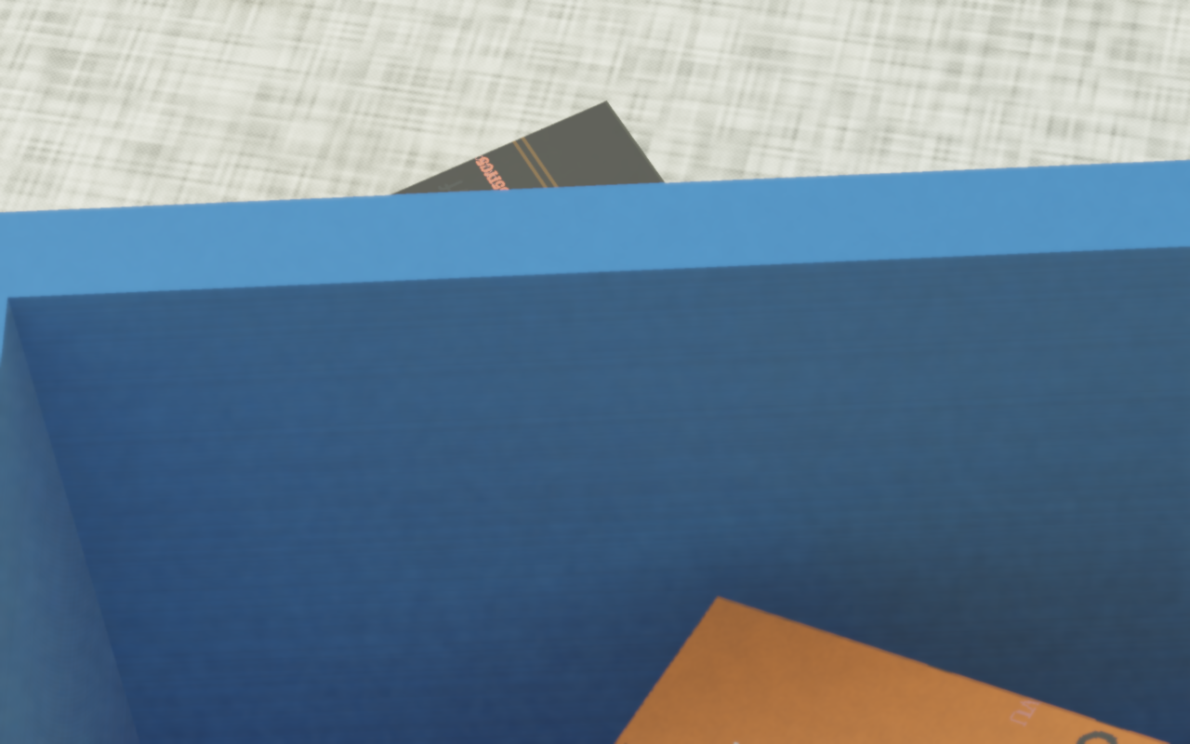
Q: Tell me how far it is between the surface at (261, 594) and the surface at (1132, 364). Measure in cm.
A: 11.5
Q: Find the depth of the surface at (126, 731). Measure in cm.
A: 48.3
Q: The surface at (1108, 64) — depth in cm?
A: 65.0
